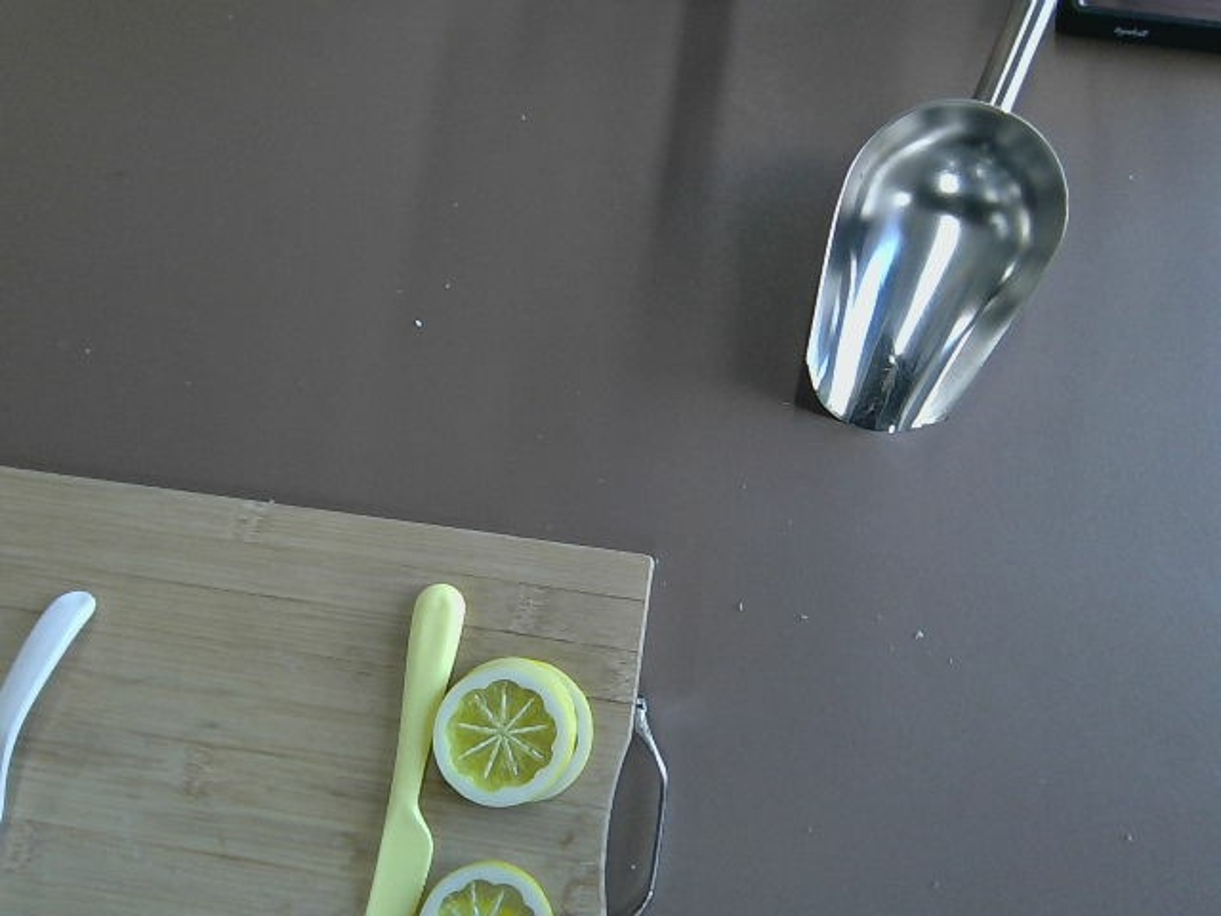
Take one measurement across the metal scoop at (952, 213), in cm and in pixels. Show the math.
Actual span ≈ 9.8 cm
Opposite edges: (853, 160), (1048, 264)
Span in the image = √((1048 − 853)² + (264 − 160)²) = 221 px
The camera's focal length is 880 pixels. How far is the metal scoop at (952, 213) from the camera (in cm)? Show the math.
Depth = focal length × actual span ÷ span in the image = 880 × 9.8 ÷ 221 = 39.0 cm
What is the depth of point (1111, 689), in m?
0.393
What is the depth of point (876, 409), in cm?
40.8
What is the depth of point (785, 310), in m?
0.428
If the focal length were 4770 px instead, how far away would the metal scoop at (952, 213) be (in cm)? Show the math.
Depth = focal length × actual span ÷ span in the image = 4770 × 9.8 ÷ 221 = 211.5 cm
